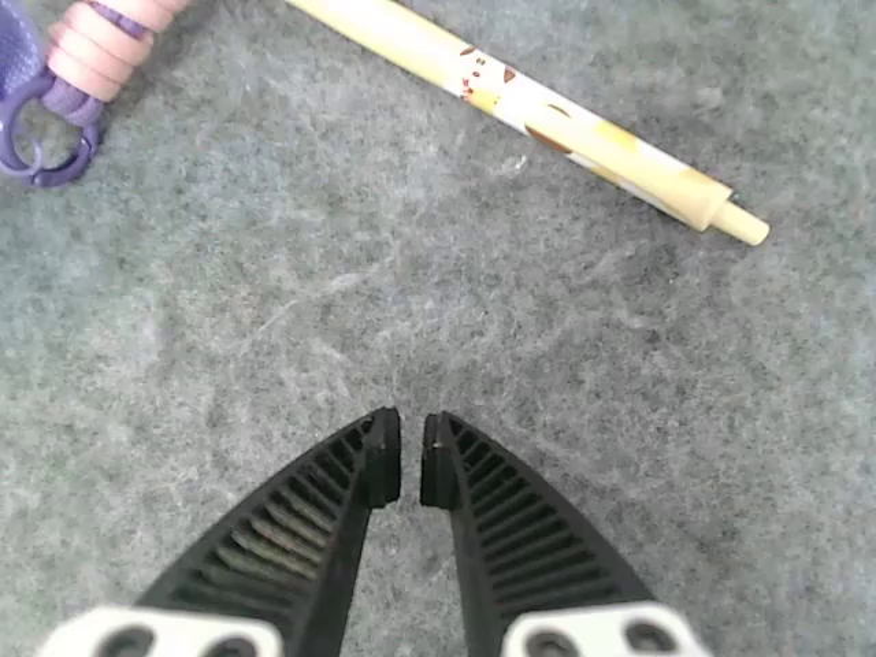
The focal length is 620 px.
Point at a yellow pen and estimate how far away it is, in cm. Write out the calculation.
Location: (534, 117)
Endpoints: (520, 130), (544, 86)
Size in the image = √((544 - 520)² + (130 - 86)²) = 50 px
Physical size ≈ 1.1 cm
Distance from the camera = focal length × physical size / size in the image = 620 × 1.1 / 50 = 13.6 cm
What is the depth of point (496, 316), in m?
0.14
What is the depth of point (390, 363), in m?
0.14
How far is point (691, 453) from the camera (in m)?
0.14
